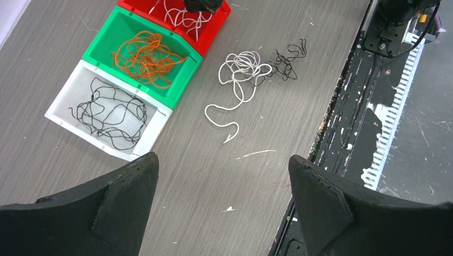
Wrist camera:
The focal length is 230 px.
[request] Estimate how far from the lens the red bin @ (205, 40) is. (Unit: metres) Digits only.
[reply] 0.452
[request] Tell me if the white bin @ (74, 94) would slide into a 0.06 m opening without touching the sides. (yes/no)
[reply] no
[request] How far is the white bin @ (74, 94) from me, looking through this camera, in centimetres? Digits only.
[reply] 42.0
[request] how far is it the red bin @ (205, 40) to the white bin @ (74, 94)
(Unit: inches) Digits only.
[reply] 10.4
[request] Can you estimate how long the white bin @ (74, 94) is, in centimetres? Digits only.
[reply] 18.7
